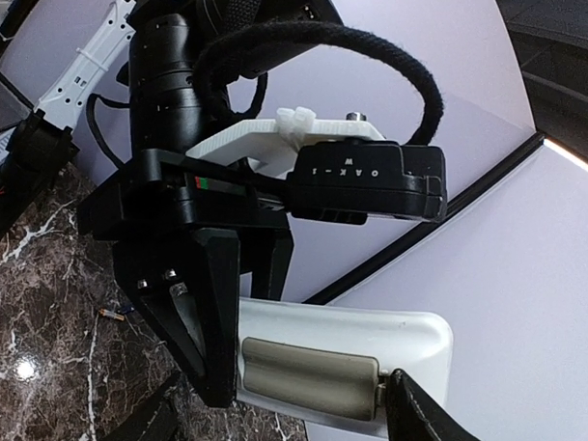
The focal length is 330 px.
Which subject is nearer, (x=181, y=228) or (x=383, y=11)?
(x=181, y=228)

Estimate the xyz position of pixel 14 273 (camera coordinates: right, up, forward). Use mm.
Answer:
(-367, -70, 324)

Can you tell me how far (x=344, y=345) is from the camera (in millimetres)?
102

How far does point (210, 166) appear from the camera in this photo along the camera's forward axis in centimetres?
12.5

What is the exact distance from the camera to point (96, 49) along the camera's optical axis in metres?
0.328

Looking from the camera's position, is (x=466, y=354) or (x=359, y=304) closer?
(x=466, y=354)

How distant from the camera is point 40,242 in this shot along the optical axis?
39.0 centimetres

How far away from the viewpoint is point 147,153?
0.102 metres

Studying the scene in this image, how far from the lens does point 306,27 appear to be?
0.073 m

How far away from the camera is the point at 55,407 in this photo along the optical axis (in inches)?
10.66

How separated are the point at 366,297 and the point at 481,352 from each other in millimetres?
356

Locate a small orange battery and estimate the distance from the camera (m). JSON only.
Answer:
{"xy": [112, 314], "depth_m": 0.435}

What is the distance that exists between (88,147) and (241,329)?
2.104 ft

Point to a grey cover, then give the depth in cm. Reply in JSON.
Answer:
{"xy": [310, 379], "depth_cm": 10.6}

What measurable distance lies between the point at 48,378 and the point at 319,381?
37.7 centimetres

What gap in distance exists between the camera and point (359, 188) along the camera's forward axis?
9.7 centimetres

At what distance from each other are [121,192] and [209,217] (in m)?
0.034

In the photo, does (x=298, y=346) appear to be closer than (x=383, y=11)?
Yes

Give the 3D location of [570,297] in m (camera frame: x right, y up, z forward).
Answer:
(0.573, -0.159, 0.508)
